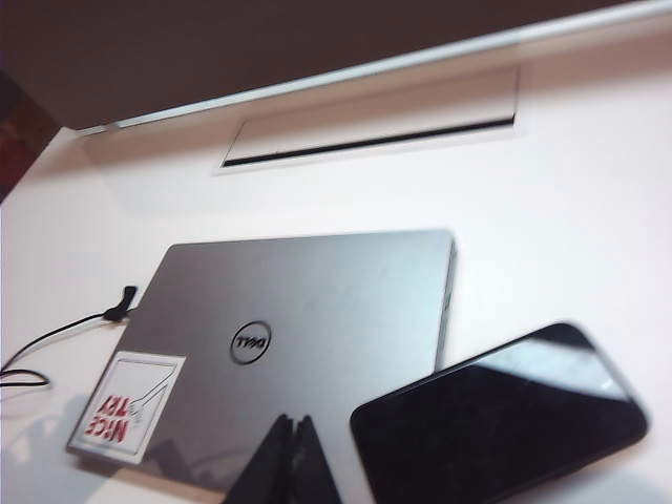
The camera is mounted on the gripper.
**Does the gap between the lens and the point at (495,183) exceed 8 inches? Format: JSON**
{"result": true}

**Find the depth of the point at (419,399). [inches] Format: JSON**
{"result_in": 12.2}

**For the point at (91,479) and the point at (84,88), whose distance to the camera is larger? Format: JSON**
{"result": "point at (84,88)"}

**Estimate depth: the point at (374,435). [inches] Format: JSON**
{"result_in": 12.0}

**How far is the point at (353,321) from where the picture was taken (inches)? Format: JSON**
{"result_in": 14.9}

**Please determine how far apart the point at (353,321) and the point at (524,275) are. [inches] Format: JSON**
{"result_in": 5.4}

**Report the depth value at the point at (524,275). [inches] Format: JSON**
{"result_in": 14.4}

